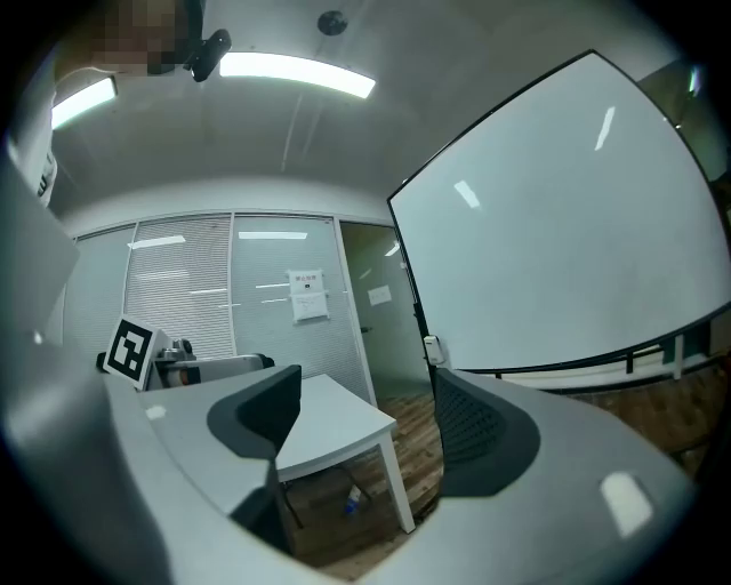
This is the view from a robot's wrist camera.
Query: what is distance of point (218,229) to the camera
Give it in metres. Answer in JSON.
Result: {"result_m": 1.28}
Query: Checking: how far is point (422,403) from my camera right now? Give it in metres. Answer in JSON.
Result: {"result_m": 1.80}
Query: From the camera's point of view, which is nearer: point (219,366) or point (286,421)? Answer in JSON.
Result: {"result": "point (286,421)"}
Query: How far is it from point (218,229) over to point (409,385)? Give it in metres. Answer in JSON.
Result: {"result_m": 2.60}
